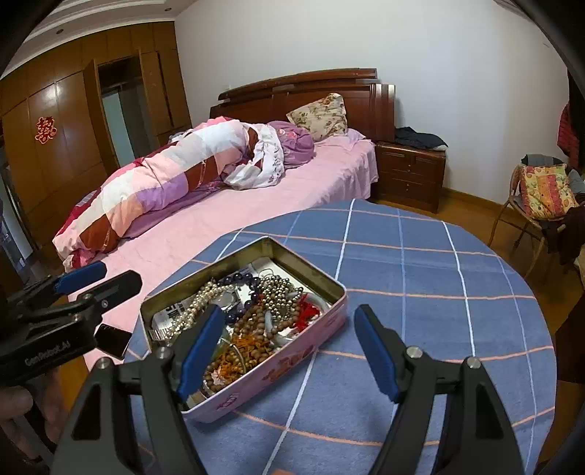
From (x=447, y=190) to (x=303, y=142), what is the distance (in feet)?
4.543

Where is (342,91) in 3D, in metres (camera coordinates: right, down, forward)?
(0.452, -1.247, 1.399)

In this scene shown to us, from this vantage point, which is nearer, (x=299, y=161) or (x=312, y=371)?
(x=312, y=371)

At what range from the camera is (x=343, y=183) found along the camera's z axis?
1.021 m

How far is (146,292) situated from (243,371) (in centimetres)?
47.0

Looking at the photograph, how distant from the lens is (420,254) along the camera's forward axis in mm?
289

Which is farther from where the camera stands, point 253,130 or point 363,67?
point 363,67

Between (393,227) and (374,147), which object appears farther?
(374,147)

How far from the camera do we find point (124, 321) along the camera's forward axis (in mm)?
439

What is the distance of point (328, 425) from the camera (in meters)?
0.149

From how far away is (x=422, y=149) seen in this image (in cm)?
126.5

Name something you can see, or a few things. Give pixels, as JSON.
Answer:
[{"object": "red cord", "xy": [309, 311]}, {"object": "wardrobe", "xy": [73, 139]}]

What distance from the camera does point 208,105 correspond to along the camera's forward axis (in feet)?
7.698

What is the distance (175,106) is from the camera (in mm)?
2323

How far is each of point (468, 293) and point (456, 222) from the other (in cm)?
147.9

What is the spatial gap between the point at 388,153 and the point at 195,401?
167.5 centimetres

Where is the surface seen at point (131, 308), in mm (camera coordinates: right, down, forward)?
(-402, 153, 470)

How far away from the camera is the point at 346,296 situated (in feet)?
0.683
